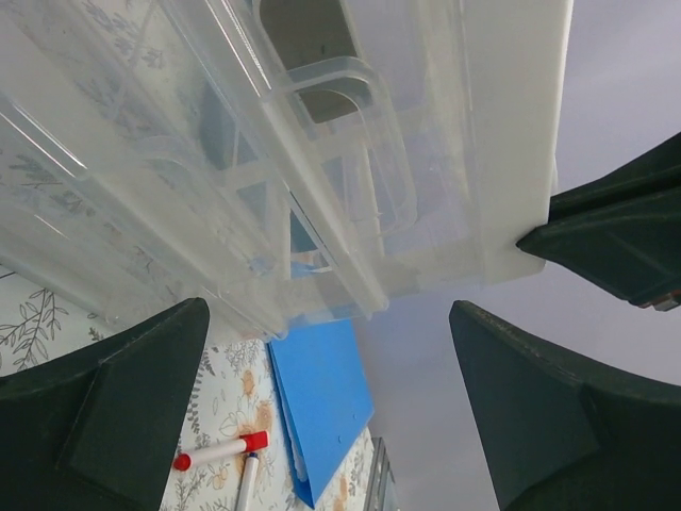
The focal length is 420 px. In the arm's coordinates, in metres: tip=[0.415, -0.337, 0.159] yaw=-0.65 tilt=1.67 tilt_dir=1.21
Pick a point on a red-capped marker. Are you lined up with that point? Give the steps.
Red-capped marker: at (251, 442)
Where the gripper would land if lowered straight down: (29, 393)
Gap right in the picture ≈ 0.159 m
Gap up in the picture ≈ 0.075 m (measured in the arm's xy plane; from this camera angle, the point appears below the landing spot)
Picture right, in the arm's axes = (cos(yaw), sin(yaw)) = (cos(-0.65), sin(-0.65)) = (0.796, -0.605)
Picture up, in the arm's axes = (-sin(yaw), cos(yaw)) = (0.605, 0.796)
Move = gap right * picture right + gap up * picture up = 0.159 * (0.796, -0.605) + 0.075 * (0.605, 0.796) = (0.172, -0.036) m
Goal = tip + move = (0.415, -0.337) + (0.172, -0.036) = (0.587, -0.373) m
Distance to move = sqrt(0.172^2 + (-0.036)^2) = 0.176 m
Lined up (within 0.02 m)? 0.176 >= 0.02, so no
